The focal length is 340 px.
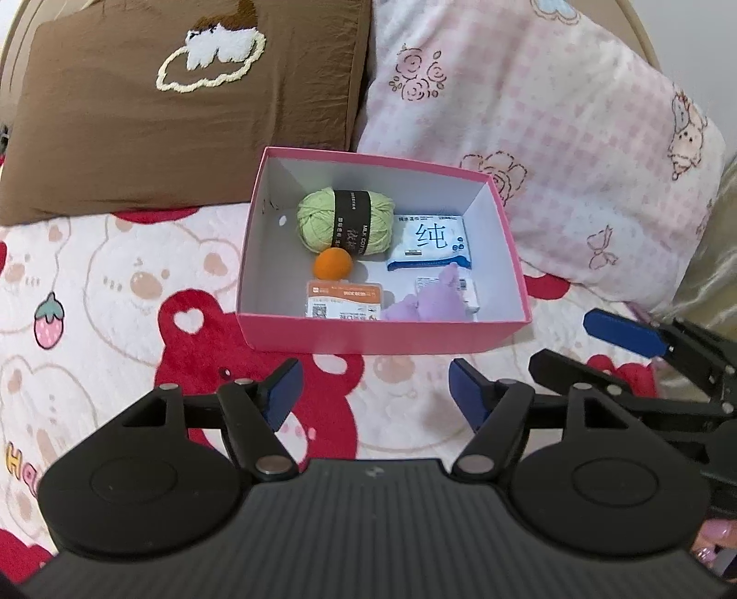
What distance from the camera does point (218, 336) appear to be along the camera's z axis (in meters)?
0.346

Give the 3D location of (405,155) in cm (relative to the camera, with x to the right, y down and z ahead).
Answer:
(4.0, -15.9, 40.4)

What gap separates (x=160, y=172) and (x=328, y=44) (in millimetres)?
256

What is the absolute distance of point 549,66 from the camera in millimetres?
310

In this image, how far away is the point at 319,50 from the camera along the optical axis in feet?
1.057

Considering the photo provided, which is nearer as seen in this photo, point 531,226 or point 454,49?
point 454,49

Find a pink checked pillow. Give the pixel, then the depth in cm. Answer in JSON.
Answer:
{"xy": [553, 152], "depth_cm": 38.3}

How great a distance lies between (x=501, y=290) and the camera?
375mm

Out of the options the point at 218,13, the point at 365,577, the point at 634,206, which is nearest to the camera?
the point at 365,577

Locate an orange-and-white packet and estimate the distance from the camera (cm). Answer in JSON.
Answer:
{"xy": [343, 300], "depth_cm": 36.6}

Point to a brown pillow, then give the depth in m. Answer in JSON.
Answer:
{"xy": [184, 106], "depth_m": 0.327}

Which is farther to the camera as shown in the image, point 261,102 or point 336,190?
point 336,190

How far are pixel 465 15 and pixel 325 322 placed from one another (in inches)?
13.94

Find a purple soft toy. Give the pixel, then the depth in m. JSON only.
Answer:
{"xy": [429, 300], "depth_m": 0.366}

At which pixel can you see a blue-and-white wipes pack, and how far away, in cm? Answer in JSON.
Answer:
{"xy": [431, 243], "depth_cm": 43.9}

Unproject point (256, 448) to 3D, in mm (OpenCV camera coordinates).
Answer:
(-25, 35, 65)

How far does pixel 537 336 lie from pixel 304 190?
0.363 m

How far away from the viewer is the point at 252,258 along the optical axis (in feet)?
1.098

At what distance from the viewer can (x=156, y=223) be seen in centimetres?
38.5

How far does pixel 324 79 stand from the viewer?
0.345m

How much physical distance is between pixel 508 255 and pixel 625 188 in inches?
9.38

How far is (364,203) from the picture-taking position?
0.385 metres

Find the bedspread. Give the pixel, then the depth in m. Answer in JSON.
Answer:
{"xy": [115, 300], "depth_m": 0.333}
